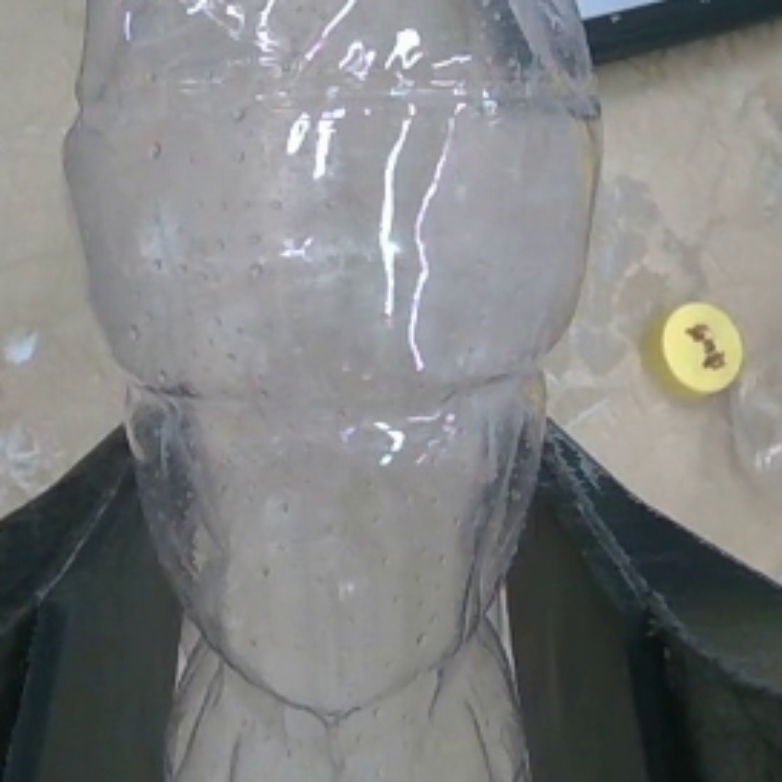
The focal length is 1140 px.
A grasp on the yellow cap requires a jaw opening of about 29 mm.
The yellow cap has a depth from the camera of 354 mm.
